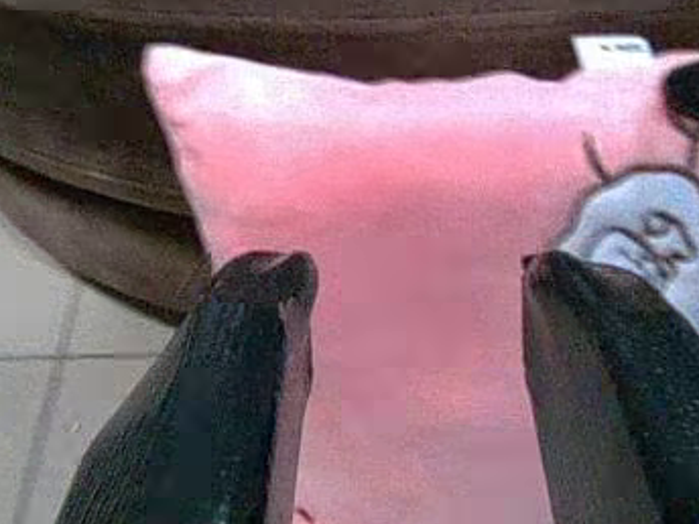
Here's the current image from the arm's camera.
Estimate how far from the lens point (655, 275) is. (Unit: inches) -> Approximately 12.3 in
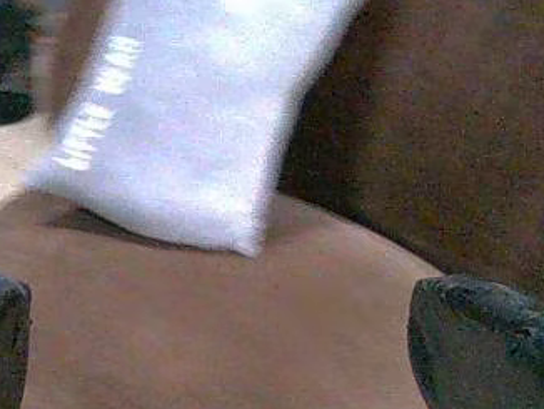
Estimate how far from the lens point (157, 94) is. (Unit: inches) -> Approximately 27.2 in
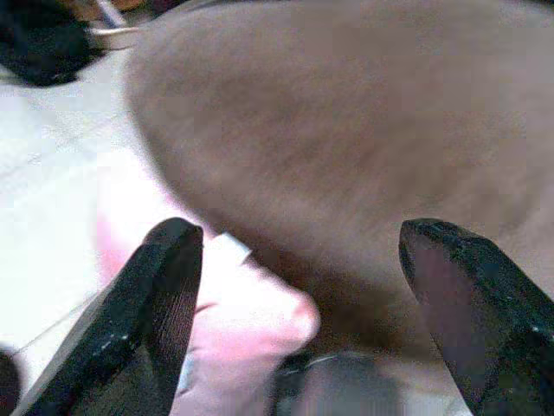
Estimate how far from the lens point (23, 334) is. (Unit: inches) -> Approximately 24.9 in
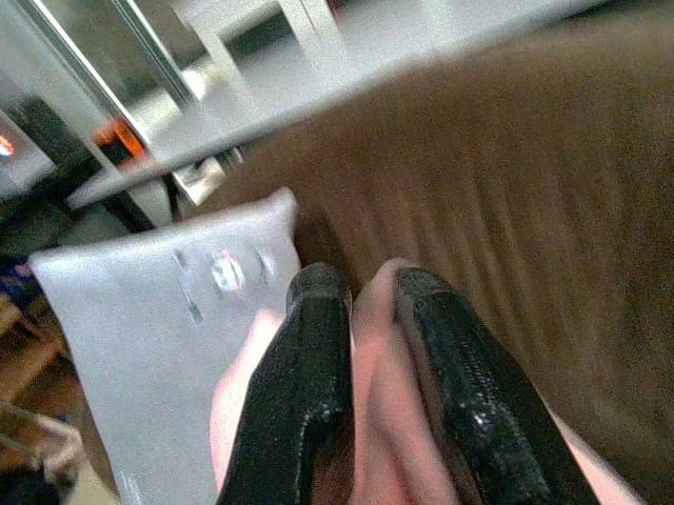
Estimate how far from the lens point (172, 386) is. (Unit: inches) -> Approximately 15.0 in
